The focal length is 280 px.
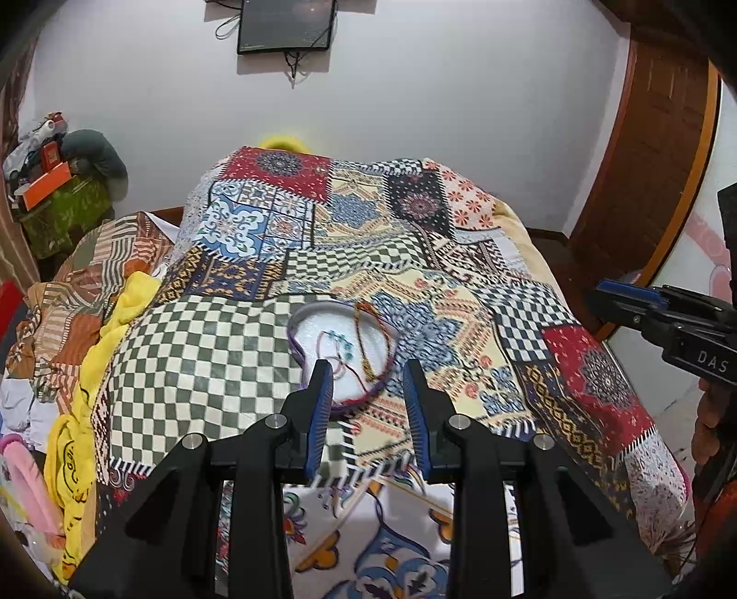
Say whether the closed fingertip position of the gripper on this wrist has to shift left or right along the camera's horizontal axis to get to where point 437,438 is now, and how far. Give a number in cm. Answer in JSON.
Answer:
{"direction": "right", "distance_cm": 2.0}

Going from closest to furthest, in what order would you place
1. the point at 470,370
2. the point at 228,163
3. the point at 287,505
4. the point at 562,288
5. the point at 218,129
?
the point at 287,505 < the point at 470,370 < the point at 228,163 < the point at 218,129 < the point at 562,288

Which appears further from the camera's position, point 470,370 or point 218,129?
point 218,129

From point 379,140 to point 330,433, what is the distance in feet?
4.465

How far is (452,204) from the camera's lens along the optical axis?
0.639 m

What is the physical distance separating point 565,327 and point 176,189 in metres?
1.652

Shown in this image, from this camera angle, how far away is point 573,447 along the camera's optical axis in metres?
0.186

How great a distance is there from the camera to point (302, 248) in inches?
17.78

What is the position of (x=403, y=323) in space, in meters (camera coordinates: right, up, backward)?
(0.037, -0.028, -0.299)

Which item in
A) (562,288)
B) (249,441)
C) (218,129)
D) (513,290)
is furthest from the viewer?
(562,288)

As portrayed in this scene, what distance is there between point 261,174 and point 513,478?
2.039 feet

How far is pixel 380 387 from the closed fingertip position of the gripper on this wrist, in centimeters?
12.0

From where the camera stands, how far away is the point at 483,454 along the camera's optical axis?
6.3 centimetres

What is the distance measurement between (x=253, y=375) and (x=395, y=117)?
134.3cm

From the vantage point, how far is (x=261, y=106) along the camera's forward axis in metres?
1.006

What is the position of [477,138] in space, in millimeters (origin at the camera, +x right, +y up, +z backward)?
(592, 867, -1288)

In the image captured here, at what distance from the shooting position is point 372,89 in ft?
3.443

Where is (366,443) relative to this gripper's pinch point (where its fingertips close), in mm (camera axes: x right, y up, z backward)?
(-2, -82, -76)

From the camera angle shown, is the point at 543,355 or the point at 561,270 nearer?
the point at 543,355

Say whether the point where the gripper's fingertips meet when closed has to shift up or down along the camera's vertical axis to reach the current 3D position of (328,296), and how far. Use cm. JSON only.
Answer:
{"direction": "up", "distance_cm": 3.6}

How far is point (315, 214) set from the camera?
1.760 ft

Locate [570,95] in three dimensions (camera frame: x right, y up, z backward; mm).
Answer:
(1244, 1248, -1065)

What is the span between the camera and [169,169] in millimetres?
1073

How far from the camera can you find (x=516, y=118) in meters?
1.204

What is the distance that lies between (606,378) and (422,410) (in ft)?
1.231

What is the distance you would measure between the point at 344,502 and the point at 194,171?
151.1 centimetres

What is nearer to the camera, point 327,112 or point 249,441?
point 249,441
